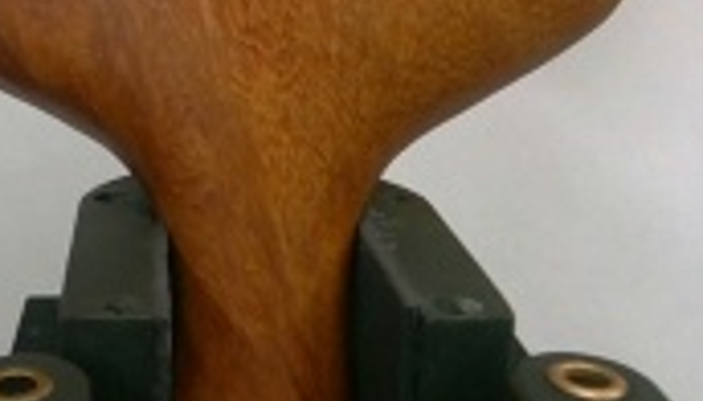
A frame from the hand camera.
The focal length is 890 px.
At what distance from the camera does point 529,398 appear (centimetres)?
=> 7.4
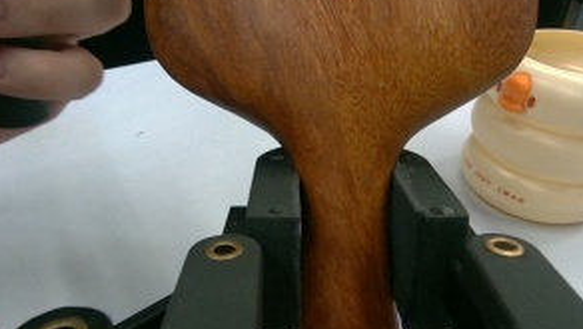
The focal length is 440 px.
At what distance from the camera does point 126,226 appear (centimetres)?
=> 28.0
